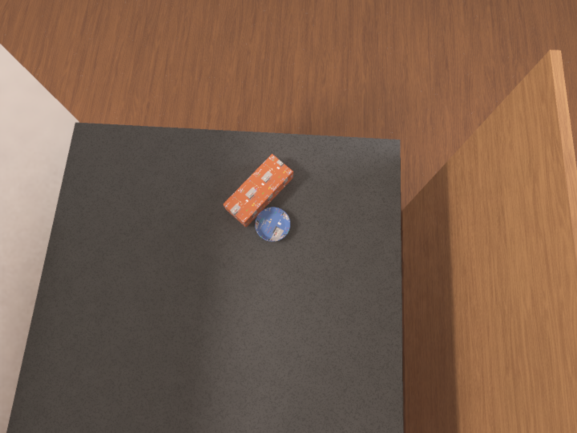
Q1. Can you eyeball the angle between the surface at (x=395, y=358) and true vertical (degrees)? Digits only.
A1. 90

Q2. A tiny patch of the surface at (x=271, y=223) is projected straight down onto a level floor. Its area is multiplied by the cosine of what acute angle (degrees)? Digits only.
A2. 0

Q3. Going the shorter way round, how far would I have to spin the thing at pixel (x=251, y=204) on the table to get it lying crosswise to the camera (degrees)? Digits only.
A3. 48

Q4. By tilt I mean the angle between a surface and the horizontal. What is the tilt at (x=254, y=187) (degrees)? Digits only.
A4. 0

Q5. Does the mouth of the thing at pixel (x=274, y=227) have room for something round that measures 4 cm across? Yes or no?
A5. Yes.

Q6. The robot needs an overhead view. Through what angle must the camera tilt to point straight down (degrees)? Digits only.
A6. 16

